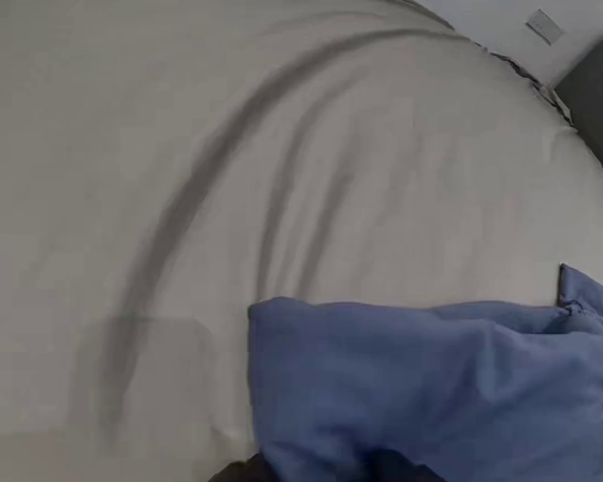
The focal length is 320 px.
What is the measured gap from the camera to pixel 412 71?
1.165 feet

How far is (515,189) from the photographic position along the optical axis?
0.902 ft

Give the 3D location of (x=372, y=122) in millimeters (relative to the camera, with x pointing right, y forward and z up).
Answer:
(52, 235, 93)

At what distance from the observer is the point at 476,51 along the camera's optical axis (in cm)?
78.5

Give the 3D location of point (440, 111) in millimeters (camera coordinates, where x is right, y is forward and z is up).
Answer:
(140, 306, 145)

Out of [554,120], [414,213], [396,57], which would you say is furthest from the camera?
[554,120]

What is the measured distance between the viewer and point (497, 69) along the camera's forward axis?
0.73m

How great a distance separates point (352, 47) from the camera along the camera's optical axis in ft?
1.07

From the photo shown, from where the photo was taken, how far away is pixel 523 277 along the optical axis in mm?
198

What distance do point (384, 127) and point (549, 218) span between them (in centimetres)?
20.9

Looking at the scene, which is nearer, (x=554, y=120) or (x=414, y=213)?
(x=414, y=213)

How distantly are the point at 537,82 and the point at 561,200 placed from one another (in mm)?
1221

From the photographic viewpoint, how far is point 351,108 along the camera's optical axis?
0.781 feet

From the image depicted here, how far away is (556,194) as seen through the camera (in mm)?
329

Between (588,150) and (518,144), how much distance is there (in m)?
0.84

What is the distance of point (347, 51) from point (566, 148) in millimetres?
574

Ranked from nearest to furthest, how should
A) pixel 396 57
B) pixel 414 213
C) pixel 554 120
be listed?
pixel 414 213
pixel 396 57
pixel 554 120

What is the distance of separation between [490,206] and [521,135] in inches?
11.35

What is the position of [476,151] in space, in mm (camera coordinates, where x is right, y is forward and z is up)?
(169, 283, 97)

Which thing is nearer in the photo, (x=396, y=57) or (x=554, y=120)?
(x=396, y=57)

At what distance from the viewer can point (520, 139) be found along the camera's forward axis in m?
0.39

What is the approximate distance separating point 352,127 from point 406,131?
5.5 cm
